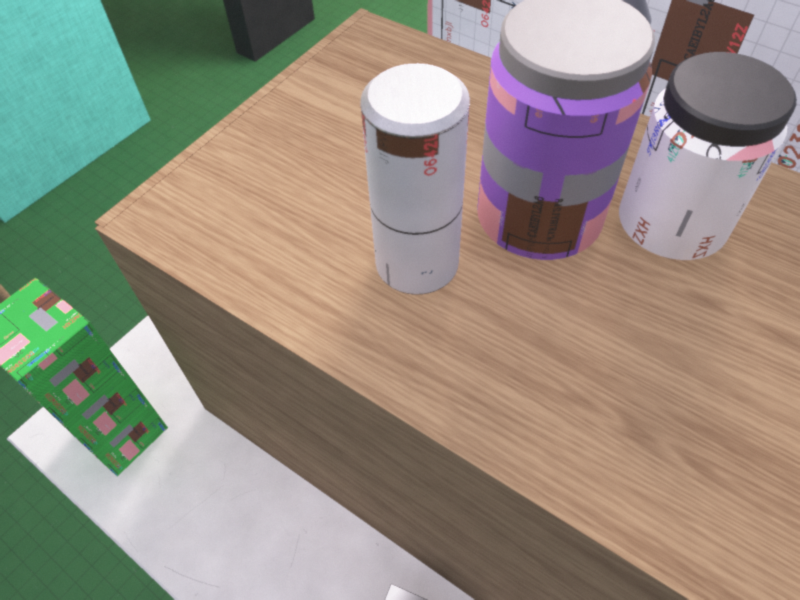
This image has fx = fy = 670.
[request] Grasp planning: width of the can (cm)?
[reply] 5.0 centimetres
[request] Which one is less deep in the scene, the jar @ (560, 122) or the box @ (75, 376)?
[reply] the jar
